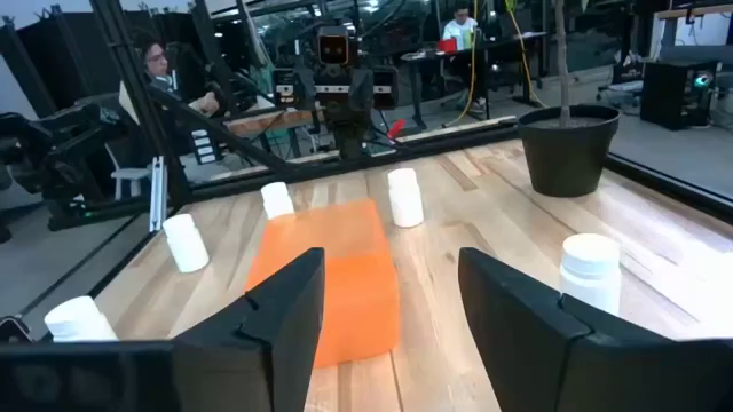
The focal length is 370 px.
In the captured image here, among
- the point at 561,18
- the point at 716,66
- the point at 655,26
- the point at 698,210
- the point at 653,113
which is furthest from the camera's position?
the point at 655,26

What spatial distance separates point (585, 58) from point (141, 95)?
16.053 feet

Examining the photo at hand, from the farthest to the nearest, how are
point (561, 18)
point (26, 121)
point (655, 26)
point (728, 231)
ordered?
point (655, 26) > point (26, 121) > point (561, 18) > point (728, 231)

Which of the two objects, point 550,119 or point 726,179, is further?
point 726,179

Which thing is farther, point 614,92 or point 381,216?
point 614,92

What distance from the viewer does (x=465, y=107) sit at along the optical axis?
3.61m

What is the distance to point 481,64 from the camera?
3.50m

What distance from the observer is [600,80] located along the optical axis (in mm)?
4045

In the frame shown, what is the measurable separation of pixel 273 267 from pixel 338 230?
85 mm

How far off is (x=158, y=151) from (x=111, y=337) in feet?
1.50

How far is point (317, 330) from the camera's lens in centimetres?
9.3

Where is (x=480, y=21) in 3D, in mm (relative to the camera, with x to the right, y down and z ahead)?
(1176, -1876, 3736)

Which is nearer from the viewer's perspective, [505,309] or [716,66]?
[505,309]

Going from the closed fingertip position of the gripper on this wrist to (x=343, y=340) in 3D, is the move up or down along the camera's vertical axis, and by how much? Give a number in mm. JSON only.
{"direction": "down", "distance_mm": 86}

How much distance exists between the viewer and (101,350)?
32 millimetres

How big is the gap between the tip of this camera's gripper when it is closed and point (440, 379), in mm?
203

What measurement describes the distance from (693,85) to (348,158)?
127.63 inches

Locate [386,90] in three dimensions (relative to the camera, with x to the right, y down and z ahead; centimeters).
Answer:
(3.4, -17.6, 56.7)

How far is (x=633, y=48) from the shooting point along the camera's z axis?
3596mm

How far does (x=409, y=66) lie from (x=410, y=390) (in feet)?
11.76

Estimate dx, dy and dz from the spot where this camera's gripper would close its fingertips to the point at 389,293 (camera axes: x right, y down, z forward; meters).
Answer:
(0.009, 0.046, 0.167)

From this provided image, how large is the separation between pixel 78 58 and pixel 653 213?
407.8cm

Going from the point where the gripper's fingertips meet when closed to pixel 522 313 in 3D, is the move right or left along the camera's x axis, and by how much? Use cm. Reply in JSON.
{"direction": "right", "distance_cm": 2.1}

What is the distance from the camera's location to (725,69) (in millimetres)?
2743

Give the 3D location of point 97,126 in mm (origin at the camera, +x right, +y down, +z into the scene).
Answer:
(-580, -175, 804)

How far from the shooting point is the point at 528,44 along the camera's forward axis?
3.66 metres

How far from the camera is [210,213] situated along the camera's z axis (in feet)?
2.27
